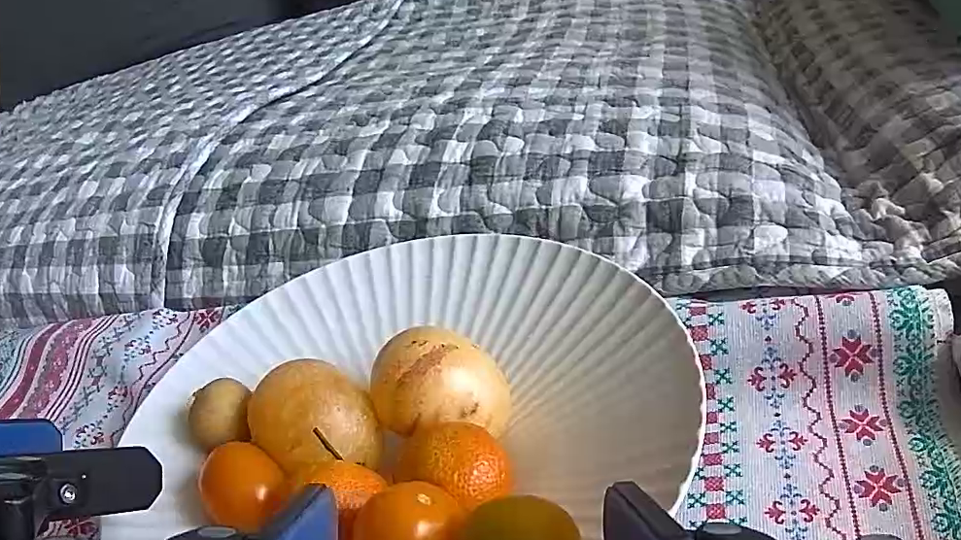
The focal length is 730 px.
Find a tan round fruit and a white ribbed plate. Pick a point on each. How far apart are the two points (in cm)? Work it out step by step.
Tan round fruit: pixel (429, 373), depth: about 23.4 cm
White ribbed plate: pixel (601, 368), depth: about 24.9 cm
Offset in the image plane: about 5.9 cm
Depth offset = 24.9 - 23.4 = 1.5 cm
Straight-line distance = sqrt(offset in the image plane^2 + depth offset^2) = sqrt(5.9^2 + 1.5^2) = 6.1 cm
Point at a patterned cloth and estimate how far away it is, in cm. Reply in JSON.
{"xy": [645, 162], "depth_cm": 31.8}
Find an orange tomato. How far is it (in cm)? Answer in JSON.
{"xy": [407, 526], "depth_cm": 18.2}
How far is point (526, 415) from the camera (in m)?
0.26
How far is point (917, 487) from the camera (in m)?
0.20
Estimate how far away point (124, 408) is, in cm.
32.9
